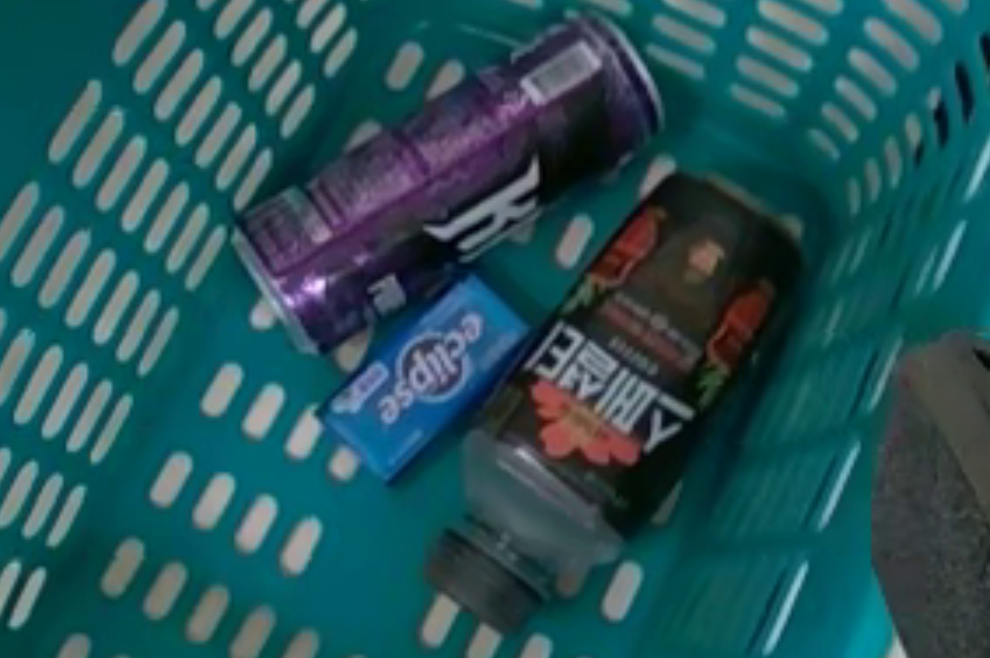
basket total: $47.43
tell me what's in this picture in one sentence a purple can, a small blue box and a dark bottle with a black cap are lying in a teal basket with slotted holes.
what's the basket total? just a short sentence the basket total is $47.43.
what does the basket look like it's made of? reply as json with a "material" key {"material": "plastic"}
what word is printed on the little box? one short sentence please it says eclipse.
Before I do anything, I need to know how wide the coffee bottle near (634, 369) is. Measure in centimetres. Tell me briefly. That'd be about 6 cm.
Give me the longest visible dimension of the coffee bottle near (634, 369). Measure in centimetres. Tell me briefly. That's around 16 cm.
